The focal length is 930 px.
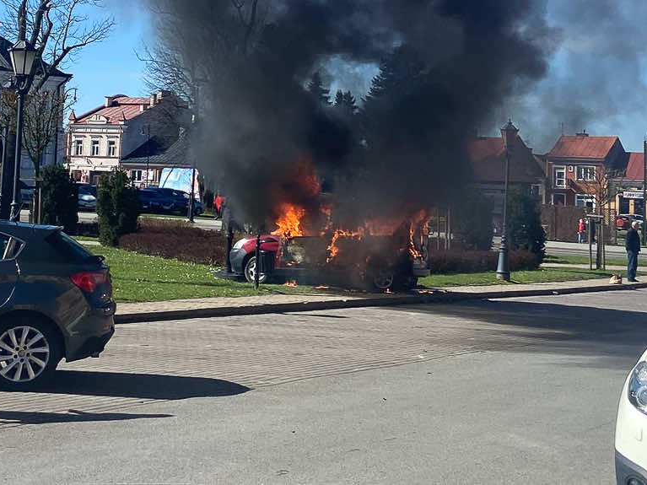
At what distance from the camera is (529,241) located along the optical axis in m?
32.9

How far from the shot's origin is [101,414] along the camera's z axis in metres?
7.76

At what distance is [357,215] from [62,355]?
1251 cm

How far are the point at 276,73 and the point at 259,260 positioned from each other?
4.29 metres

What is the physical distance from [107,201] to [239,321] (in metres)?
14.3

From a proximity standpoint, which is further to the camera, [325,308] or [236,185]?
[236,185]

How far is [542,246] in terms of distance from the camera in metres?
33.3

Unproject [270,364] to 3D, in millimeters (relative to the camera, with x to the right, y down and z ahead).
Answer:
(-618, 1422, 10767)

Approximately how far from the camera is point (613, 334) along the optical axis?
15179 millimetres

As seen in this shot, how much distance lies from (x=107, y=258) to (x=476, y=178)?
9527 millimetres

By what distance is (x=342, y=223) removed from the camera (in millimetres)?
20655

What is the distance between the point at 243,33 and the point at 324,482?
17392 millimetres

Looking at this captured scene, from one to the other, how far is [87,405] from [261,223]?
13.0 metres

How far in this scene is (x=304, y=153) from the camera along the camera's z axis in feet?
67.7

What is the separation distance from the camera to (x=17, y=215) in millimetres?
19465

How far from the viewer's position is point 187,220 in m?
44.6

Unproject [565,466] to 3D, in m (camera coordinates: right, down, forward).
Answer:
(1.69, 1.56, 6.45)

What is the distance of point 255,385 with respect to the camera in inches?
370

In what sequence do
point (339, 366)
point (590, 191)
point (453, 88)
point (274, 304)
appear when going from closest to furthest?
point (339, 366) < point (274, 304) < point (453, 88) < point (590, 191)

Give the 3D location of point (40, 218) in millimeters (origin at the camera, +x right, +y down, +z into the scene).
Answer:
(-8163, -705, 26687)

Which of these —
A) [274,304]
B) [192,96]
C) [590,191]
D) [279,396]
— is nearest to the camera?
[279,396]

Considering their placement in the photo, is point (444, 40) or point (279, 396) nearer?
point (279, 396)
